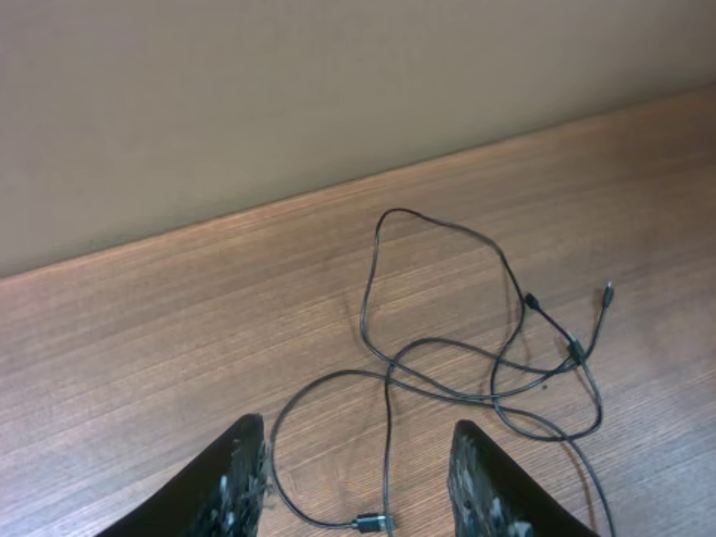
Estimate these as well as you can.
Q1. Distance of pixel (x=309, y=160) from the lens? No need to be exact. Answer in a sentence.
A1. In camera coordinates, pixel (x=309, y=160) has a depth of 21 in.

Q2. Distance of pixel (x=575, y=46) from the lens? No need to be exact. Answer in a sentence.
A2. In camera coordinates, pixel (x=575, y=46) has a depth of 22 in.

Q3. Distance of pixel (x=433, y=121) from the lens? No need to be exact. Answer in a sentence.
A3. In camera coordinates, pixel (x=433, y=121) has a depth of 22 in.

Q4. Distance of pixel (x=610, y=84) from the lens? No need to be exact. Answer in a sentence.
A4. In camera coordinates, pixel (x=610, y=84) has a depth of 25 in.

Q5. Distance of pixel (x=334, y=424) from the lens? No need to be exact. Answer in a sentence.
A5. In camera coordinates, pixel (x=334, y=424) has a depth of 17 in.

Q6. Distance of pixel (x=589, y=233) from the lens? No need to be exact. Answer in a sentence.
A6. In camera coordinates, pixel (x=589, y=233) has a depth of 22 in.

